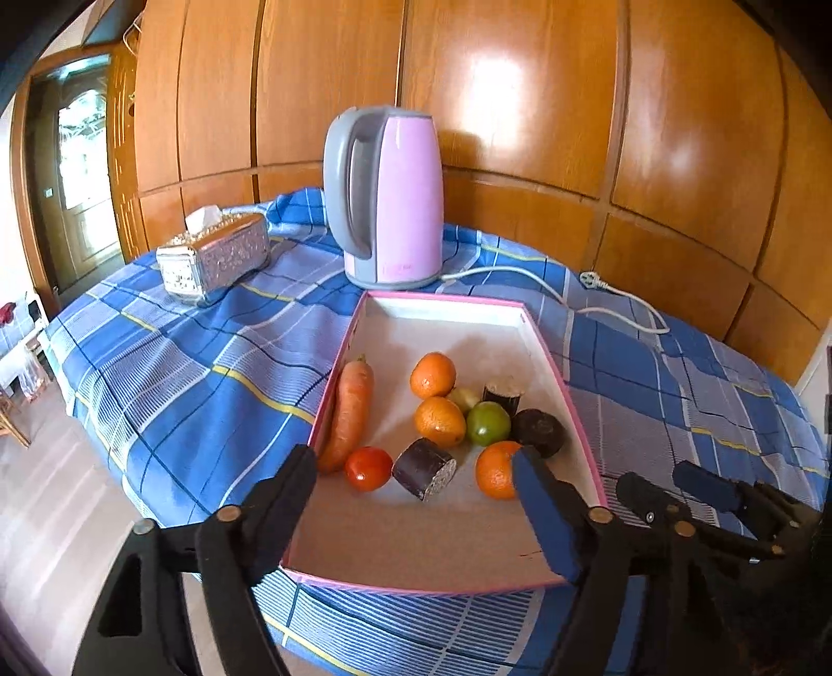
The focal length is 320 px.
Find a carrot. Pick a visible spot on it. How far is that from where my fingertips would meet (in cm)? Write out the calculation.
Where the fingertips would meet: at (412, 445), depth ~ 13.1 cm
Carrot: at (353, 395), depth ~ 22.7 cm
Ahead = object depth - fingertip depth = 22.7 - 13.1 = 9.6 cm
Right of the fingertips ~ -4.2 cm
Down from the fingertips ~ -1.1 cm
Distance = sqrt(ahead**2 + right**2 + down**2) = sqrt(9.6**2 + (-4.2)**2 + (-1.1)**2) = 10.5 cm
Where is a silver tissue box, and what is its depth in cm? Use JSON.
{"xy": [200, 266], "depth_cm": 35.1}
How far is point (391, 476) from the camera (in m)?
0.198
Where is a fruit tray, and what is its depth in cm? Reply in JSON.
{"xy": [463, 541], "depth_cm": 16.9}
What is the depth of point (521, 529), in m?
0.174
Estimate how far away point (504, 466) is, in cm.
17.7
